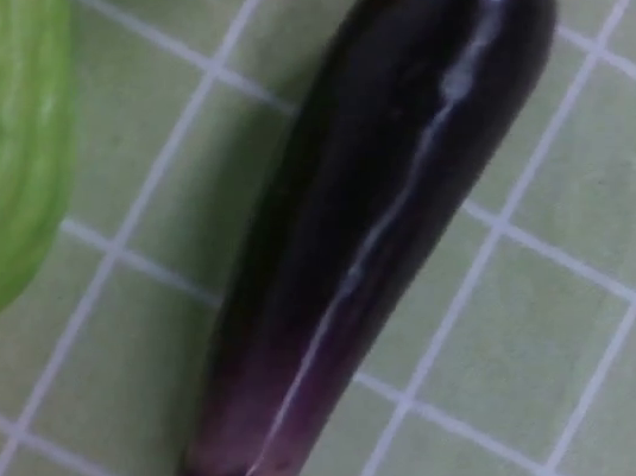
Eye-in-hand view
<question>nearer the camera? the eggplant @ (377, 227) or pixel (127, 262)</question>
<answer>The eggplant @ (377, 227)</answer>
